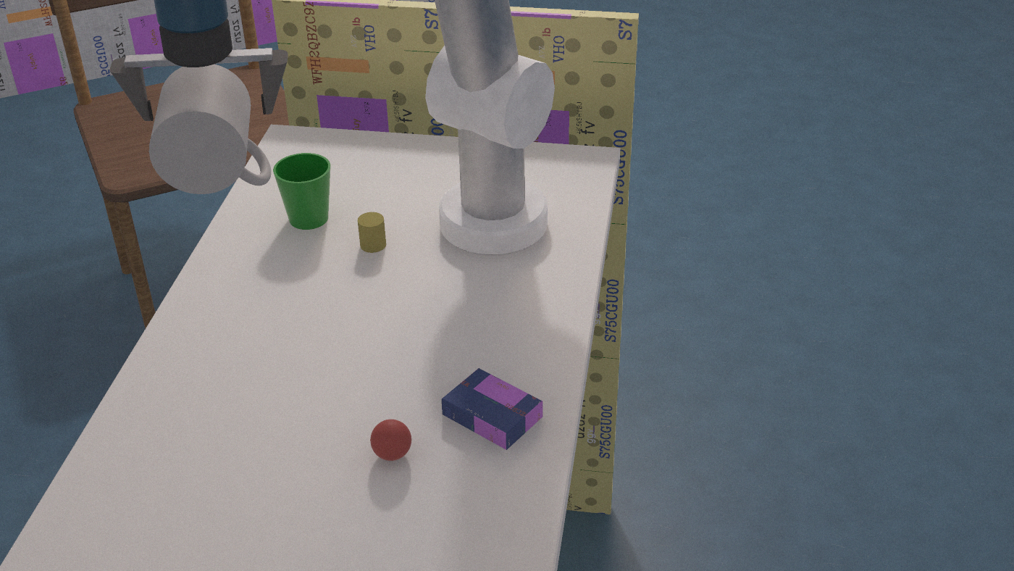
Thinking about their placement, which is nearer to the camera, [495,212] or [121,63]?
[121,63]

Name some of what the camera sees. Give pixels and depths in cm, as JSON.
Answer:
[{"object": "cup", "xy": [304, 188], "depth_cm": 149.8}, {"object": "cylinder", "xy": [371, 232], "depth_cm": 148.5}]

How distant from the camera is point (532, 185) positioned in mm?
1557

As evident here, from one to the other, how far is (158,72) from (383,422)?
2.830 m

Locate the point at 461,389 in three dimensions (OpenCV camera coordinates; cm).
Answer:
(-4.7, 10.8, 126.8)

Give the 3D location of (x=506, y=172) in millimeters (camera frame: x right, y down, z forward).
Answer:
(0, -136, 1458)

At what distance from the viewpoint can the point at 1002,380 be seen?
2579 mm

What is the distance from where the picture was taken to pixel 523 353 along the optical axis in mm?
1348

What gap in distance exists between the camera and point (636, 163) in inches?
129.61

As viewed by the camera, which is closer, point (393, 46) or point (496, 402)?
point (496, 402)

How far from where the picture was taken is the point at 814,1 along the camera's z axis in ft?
13.426

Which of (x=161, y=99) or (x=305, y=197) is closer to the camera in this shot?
(x=161, y=99)

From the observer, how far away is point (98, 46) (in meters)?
3.674

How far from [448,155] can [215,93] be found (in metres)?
0.666

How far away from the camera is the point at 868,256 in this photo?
2.938 meters

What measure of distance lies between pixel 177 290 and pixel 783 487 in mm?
1346

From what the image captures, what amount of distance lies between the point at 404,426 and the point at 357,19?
0.762 meters

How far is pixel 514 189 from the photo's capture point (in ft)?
4.854
